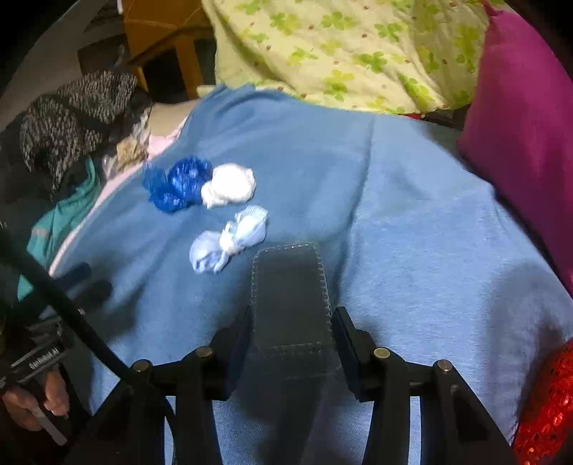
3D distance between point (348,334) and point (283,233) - 13.8cm.
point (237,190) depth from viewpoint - 24.4cm.
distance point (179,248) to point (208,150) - 25.0cm.
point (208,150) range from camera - 38.3cm.
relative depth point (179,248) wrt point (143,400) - 18.5cm.
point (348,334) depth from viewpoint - 9.1cm.
